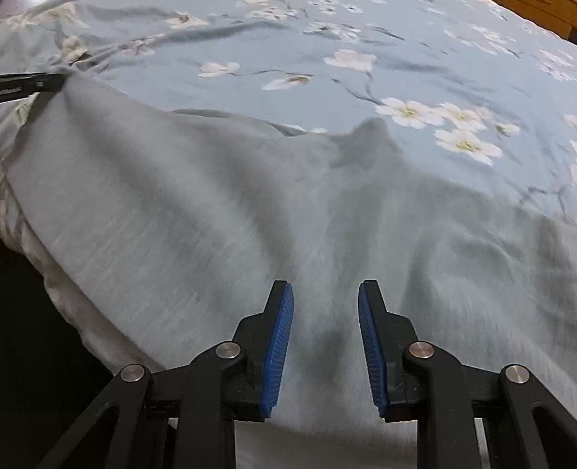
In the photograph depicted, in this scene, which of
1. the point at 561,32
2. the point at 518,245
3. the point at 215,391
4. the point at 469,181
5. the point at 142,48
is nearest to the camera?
the point at 215,391

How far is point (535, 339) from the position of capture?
0.412ft

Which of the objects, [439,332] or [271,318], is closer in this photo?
[271,318]

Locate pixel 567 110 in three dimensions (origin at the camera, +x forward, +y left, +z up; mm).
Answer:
(320, -424, 184)

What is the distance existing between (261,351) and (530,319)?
0.483 ft

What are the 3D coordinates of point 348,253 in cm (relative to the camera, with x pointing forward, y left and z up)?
(16.6, -3.1, -1.0)

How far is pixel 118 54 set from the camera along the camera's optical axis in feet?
1.267

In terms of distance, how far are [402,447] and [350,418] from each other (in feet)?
0.088

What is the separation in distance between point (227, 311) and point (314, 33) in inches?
17.76

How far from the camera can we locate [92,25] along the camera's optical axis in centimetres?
39.2

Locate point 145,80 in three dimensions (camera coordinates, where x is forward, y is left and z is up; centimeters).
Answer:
(33.7, 18.5, 18.5)

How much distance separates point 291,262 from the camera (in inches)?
6.44

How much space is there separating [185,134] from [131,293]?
12.7cm

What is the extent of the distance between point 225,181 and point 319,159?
0.064 metres

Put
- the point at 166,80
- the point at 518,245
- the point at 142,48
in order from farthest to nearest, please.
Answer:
the point at 142,48 → the point at 166,80 → the point at 518,245

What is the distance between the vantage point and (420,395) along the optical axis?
2.57 inches

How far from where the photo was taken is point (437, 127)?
273mm

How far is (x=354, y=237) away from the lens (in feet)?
0.563

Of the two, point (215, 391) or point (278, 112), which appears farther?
point (278, 112)

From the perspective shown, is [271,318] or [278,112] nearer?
[271,318]

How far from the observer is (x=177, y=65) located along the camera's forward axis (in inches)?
14.41

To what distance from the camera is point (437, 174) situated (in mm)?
229

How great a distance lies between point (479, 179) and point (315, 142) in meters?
0.139
